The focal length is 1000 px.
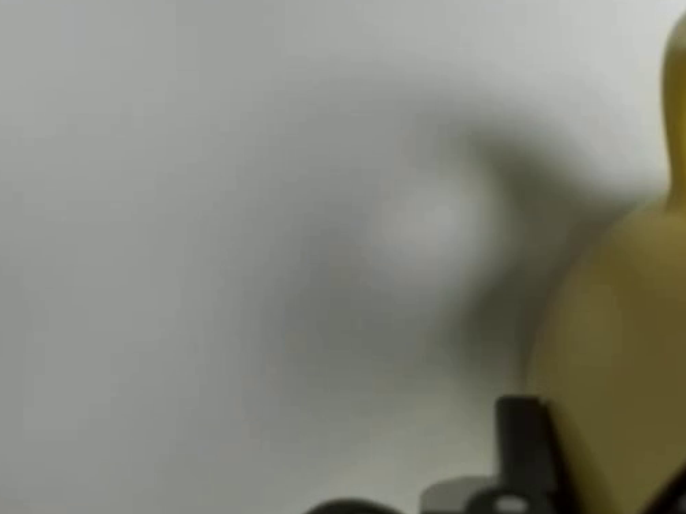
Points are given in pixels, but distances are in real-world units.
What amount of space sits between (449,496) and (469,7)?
0.286 ft

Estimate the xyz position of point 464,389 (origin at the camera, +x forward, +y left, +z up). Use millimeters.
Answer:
(191, -24, -26)

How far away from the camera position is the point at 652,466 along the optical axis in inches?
4.82

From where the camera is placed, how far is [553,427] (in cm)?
15.9

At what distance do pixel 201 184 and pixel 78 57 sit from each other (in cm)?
3.0

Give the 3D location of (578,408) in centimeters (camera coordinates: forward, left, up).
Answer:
(14.9, -3.6, -2.3)

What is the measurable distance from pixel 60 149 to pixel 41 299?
0.091 feet

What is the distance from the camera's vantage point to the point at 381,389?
19.1cm

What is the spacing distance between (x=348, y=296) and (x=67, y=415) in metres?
0.058

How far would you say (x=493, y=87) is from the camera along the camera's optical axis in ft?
0.591

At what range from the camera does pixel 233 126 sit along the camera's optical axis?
7.14 inches

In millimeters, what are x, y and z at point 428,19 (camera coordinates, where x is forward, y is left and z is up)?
(178, -15, 41)

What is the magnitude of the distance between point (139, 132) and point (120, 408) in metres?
0.052

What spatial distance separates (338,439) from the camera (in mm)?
191

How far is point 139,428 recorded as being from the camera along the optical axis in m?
0.191

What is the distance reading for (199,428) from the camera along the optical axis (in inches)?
7.50

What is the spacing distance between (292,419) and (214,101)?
0.199 feet

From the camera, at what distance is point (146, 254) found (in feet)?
0.608
